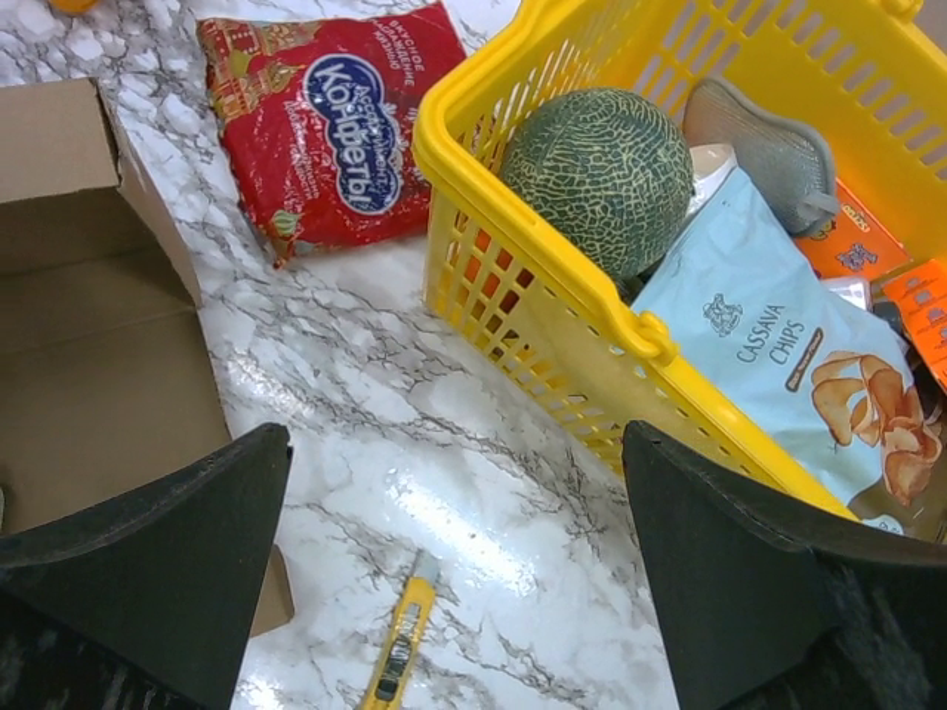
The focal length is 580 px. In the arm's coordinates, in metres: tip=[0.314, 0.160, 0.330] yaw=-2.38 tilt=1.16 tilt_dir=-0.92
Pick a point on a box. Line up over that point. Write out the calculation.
Box: at (110, 403)
Going straight down, the gripper lands at: (365, 495)
Error right in the picture ≈ -0.186 m
Error up in the picture ≈ 0.063 m
Picture right, in the arm's axes = (cos(yaw), sin(yaw)) = (cos(-2.38), sin(-2.38)) = (-0.724, -0.690)
Picture up, in the arm's axes = (-sin(yaw), cos(yaw)) = (0.690, -0.724)
Move = error right × picture right + error up × picture up = -0.186 × (-0.724, -0.690) + 0.063 × (0.690, -0.724) = (0.178, 0.083) m
New position = tip + move = (0.314, 0.160) + (0.178, 0.083) = (0.492, 0.243) m
Length of the move = √(0.178² + 0.083²) = 0.196 m
Lined up to begin with (within 0.02 m)? 0.196 ≥ 0.02, so no
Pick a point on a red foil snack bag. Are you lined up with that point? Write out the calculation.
Red foil snack bag: at (317, 99)
Going straight down, the gripper lands at: (365, 495)
Error right in the picture ≈ -0.055 m
Error up in the picture ≈ 0.293 m
Picture right, in the arm's axes = (cos(yaw), sin(yaw)) = (cos(-2.38), sin(-2.38)) = (-0.724, -0.690)
Picture up, in the arm's axes = (-sin(yaw), cos(yaw)) = (0.690, -0.724)
Move = error right × picture right + error up × picture up = -0.055 × (-0.724, -0.690) + 0.293 × (0.690, -0.724) = (0.242, -0.174) m
New position = tip + move = (0.314, 0.160) + (0.242, -0.174) = (0.556, -0.014) m
Length of the move = √(0.242² + (-0.174)²) = 0.298 m
Lined up (within 0.02 m)? 0.298 ≥ 0.02, so no
